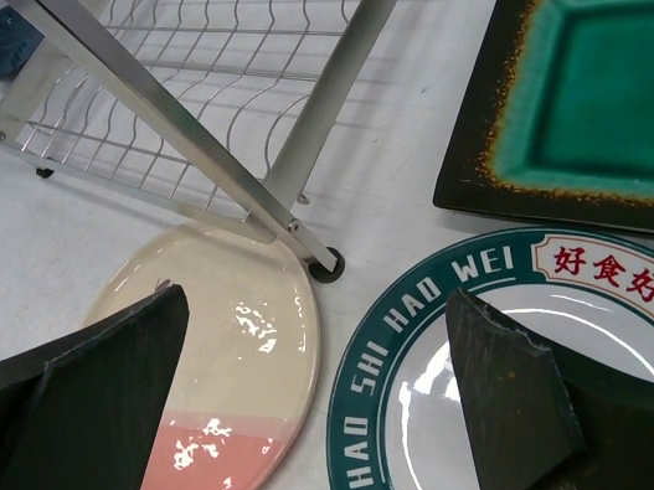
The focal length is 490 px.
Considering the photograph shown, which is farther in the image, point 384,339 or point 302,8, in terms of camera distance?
point 302,8

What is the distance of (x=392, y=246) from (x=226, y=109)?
222mm

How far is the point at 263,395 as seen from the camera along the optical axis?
298 millimetres

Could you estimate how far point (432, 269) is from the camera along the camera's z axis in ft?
0.880

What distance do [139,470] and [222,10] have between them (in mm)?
500

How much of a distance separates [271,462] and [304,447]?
0.067 feet

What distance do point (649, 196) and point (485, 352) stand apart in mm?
184

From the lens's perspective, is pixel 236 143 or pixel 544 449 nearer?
pixel 544 449

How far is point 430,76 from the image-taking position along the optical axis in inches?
13.94

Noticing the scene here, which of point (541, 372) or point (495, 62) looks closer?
point (541, 372)

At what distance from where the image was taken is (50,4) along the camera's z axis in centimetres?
14.6

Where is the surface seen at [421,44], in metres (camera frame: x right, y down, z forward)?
(0.072, -0.155, 0.371)

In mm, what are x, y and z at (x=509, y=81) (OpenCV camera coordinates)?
(114, -103, 301)

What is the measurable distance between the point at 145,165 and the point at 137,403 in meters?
0.380

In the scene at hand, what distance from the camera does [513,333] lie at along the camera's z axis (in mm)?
104

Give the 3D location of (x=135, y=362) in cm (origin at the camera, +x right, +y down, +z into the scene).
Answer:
(-4.4, 2.7, 11.3)

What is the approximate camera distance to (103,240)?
438 mm

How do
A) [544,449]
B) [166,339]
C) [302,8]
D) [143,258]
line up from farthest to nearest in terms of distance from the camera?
[302,8] → [143,258] → [166,339] → [544,449]

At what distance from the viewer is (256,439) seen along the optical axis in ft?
0.943

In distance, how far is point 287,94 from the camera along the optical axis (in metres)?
0.413

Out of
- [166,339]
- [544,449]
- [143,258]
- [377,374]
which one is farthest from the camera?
[143,258]

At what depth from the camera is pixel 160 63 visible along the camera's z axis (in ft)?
1.698

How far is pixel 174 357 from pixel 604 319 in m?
0.201
